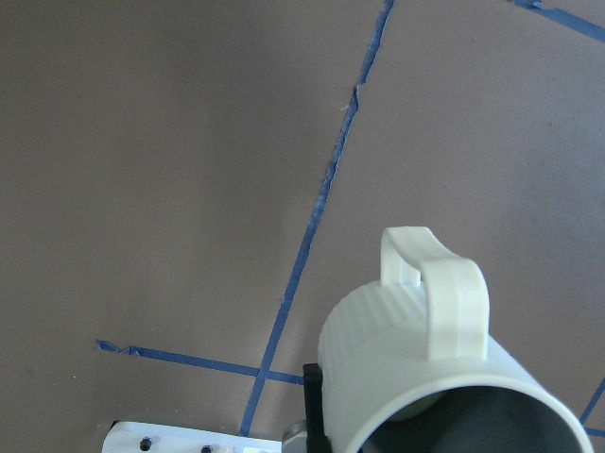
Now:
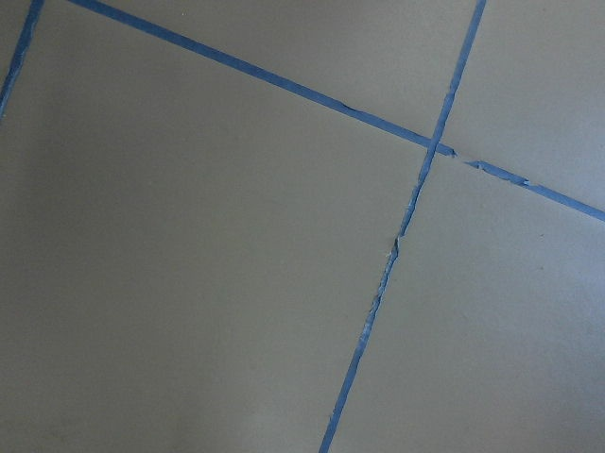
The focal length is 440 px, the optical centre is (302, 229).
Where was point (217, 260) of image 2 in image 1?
[124, 118]
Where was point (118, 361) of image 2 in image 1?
[26, 241]
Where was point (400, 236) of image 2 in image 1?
[360, 83]
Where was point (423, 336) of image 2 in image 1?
[390, 210]
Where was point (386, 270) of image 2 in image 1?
[342, 129]
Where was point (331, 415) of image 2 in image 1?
[282, 299]
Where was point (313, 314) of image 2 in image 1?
[252, 185]
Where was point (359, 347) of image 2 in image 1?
[312, 224]
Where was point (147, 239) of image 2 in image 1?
[32, 93]
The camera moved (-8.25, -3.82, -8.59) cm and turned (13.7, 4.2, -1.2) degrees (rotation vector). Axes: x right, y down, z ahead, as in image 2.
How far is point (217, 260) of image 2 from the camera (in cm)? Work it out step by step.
In image 1: (124, 118)
Lens distortion: small
Corrected for the turn = (124, 118) rotated by (-13.7, -4.2, 1.2) degrees = (93, 220)
Shift in x = 93 - 217 = -124 px
Pixels from centre = 93 - 302 = -209 px
Depth = (focal length * move right - pixels from centre * move ahead) / shift = (440 * (-8.25) - (-209) * (-8.59)) / (-124) = (-3630 - 1795.31) / (-124) = -5425.31 / (-124) = 43.8 cm
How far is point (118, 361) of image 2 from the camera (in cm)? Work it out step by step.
In image 1: (26, 241)
Lens distortion: small
Corrected for the turn = (26, 241) rotated by (-13.7, -4.2, 1.2) degrees = (-34, 346)
Shift in x = -34 - 118 = -152 px
Pixels from centre = -34 - 302 = -336 px
Depth = (focal length * move right - pixels from centre * move ahead) / shift = (440 * (-8.25) - (-336) * (-8.59)) / (-152) = (-3630 - 2886.24) / (-152) = -6516.24 / (-152) = 42.9 cm
